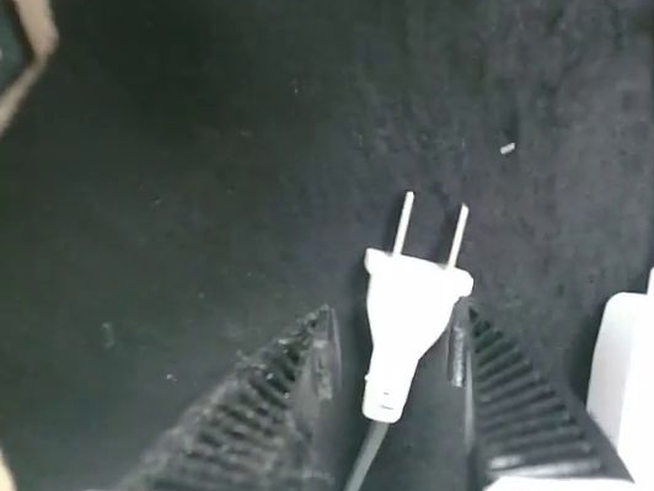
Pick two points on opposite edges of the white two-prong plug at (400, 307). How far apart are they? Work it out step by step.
Physical size ≈ 1.9 cm
Edges: (368, 307), (453, 308)
Size in pixels = sqrt((453 - 368)^2 + (308 - 307)^2) = 85 px
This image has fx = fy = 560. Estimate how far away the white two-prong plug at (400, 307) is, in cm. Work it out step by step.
Depth = focal length * physical size / size in pixels = 560 * 1.9 / 85 = 12.5 cm
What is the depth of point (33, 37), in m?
0.113
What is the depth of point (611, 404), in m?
0.131
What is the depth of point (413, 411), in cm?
13.8
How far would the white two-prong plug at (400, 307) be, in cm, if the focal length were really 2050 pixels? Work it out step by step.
Depth = focal length * physical size / size in pixels = 2050 * 1.9 / 85 = 45.8 cm
